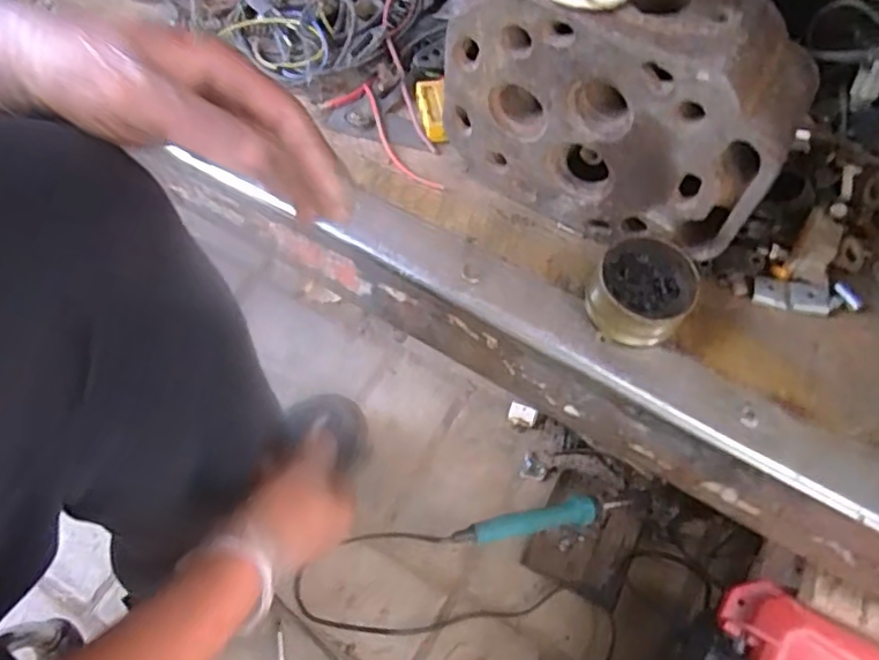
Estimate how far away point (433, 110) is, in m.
0.502
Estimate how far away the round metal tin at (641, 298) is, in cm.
42.8
